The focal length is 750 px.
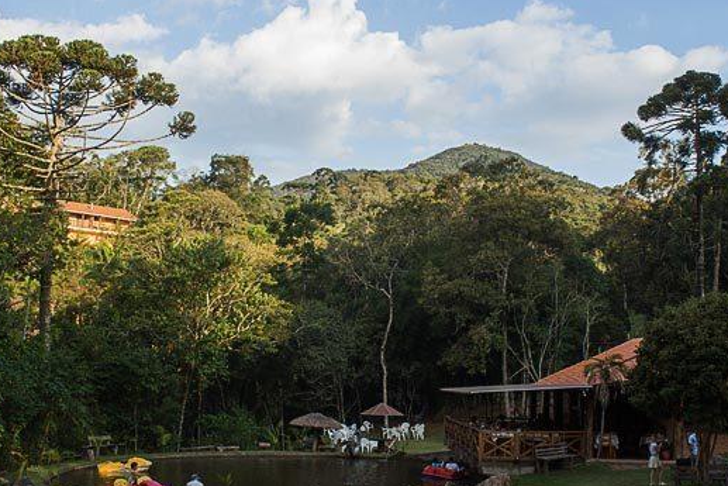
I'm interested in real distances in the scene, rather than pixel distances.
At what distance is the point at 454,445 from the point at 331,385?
515 inches

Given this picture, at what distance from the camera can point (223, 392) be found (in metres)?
36.4

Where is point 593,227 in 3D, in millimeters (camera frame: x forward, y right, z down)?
(55388, 17157, -1157)

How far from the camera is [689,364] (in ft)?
46.6

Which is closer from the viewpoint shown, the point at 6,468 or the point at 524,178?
the point at 6,468

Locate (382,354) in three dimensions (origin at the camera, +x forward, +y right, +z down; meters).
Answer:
(36.05, 0.89, 5.39)

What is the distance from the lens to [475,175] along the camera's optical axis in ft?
191

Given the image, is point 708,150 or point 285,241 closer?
point 708,150

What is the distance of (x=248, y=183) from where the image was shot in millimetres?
71519

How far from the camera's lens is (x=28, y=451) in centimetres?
2154

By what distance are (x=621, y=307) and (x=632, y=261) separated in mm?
3345

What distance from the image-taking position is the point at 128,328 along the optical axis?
2849 centimetres

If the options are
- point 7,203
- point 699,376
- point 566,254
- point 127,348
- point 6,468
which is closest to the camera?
point 699,376

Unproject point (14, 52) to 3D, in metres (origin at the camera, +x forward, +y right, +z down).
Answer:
(20.72, -9.54, -5.19)

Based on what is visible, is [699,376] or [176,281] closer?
[699,376]

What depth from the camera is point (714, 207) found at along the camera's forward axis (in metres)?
30.3

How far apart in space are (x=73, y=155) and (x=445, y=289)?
16130mm

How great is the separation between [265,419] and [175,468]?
12.3m

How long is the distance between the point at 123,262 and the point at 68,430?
830cm

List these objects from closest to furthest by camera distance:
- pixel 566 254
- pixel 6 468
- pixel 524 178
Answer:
pixel 6 468 → pixel 566 254 → pixel 524 178

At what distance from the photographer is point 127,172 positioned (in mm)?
67773

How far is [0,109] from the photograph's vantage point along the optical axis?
22287mm

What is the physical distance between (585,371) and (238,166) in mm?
55791
